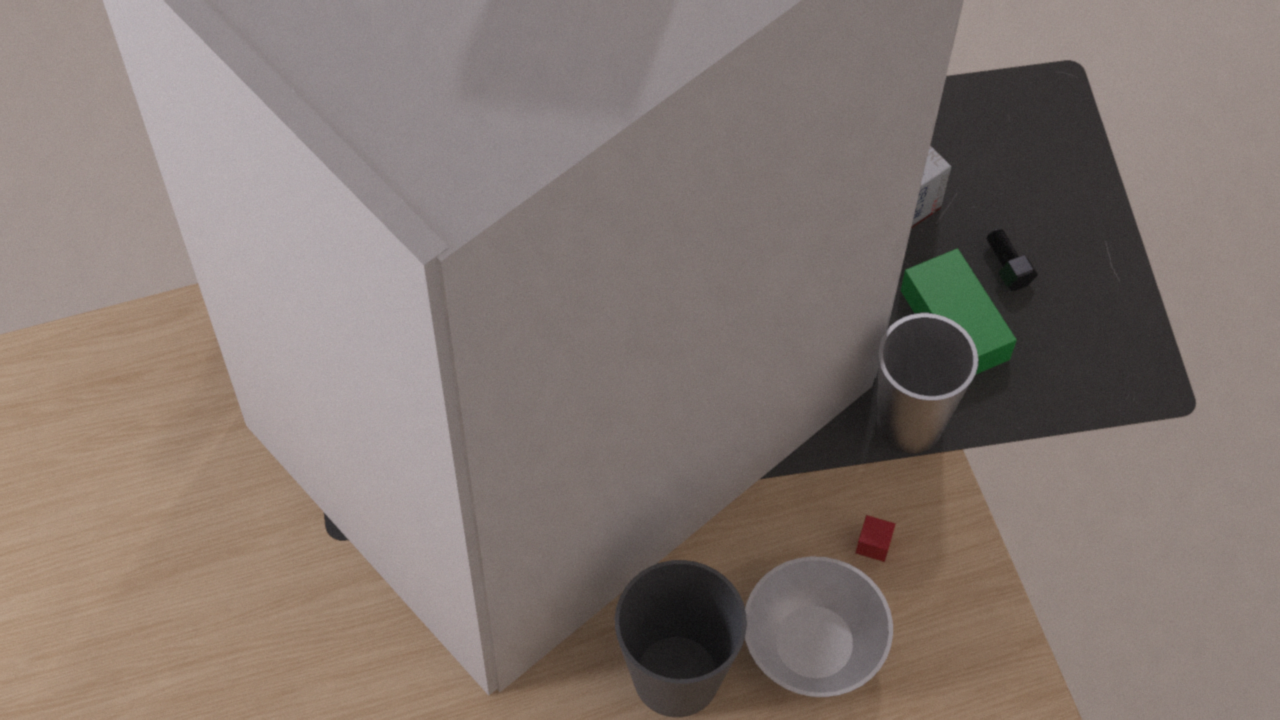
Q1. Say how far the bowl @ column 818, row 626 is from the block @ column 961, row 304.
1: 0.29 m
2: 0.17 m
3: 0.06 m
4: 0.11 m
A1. 1

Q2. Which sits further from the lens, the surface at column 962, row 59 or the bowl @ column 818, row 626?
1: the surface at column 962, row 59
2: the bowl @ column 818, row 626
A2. 1

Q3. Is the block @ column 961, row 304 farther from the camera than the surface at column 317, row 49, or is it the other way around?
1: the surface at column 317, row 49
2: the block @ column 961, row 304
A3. 2

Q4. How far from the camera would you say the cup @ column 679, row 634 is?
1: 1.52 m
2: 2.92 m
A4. 1

